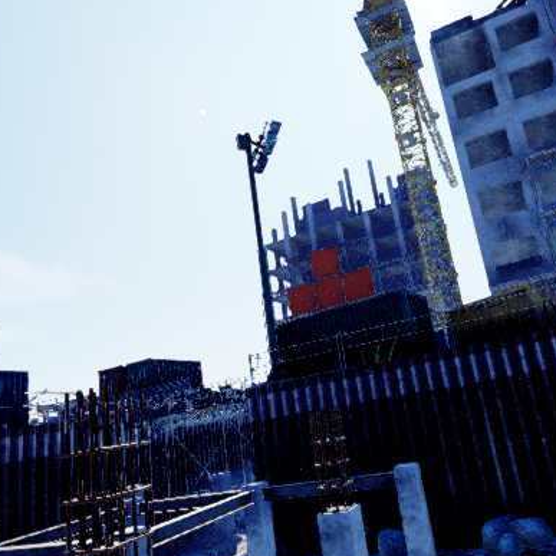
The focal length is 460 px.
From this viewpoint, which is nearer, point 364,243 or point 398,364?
point 398,364

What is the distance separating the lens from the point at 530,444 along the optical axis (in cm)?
1268

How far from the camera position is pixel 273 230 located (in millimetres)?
72353

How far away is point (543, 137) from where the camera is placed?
108 feet

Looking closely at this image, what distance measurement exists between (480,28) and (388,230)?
106 ft

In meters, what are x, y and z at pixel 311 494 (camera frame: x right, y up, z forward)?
(1.07, -6.54, 13.57)

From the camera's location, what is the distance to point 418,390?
14676 mm

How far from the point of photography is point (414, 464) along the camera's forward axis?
12136mm

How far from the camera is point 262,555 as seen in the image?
13.7 m

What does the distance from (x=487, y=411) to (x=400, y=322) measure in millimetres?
4448

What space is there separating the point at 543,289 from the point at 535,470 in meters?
6.03

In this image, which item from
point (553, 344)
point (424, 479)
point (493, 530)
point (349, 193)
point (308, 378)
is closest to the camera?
point (493, 530)

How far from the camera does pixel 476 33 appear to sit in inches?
1316

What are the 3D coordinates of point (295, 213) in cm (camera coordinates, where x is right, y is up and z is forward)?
(320, 977, 7106)

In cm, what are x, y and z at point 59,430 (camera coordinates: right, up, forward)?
(-875, -633, 2030)

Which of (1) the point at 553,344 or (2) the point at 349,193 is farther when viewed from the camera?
(2) the point at 349,193

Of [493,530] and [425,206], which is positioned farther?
[425,206]

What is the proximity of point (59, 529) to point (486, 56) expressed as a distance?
4044 cm

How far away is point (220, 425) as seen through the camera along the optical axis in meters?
35.5

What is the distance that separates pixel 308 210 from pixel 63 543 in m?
57.1

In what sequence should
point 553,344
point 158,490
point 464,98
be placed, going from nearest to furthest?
point 553,344 < point 158,490 < point 464,98

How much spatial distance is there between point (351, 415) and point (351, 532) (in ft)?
26.4

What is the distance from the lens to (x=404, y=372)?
15.1m
